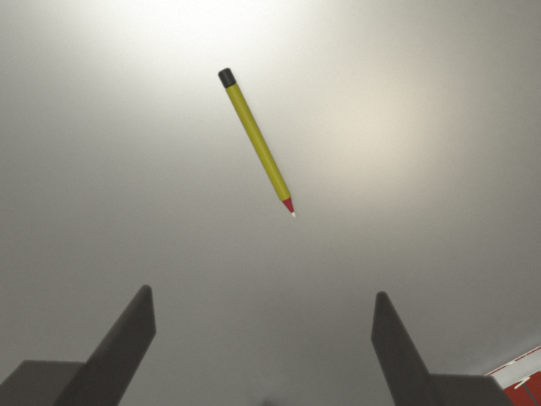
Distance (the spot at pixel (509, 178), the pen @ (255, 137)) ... 17.5 cm.
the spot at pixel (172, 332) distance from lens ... 26.9 cm.
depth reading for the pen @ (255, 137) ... 21.1 cm.
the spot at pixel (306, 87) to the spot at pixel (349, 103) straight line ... 3.0 cm.
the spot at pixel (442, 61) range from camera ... 20.5 cm.
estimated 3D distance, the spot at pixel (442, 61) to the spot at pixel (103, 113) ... 21.6 cm.
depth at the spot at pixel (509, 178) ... 22.8 cm.
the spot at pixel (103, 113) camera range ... 21.5 cm.
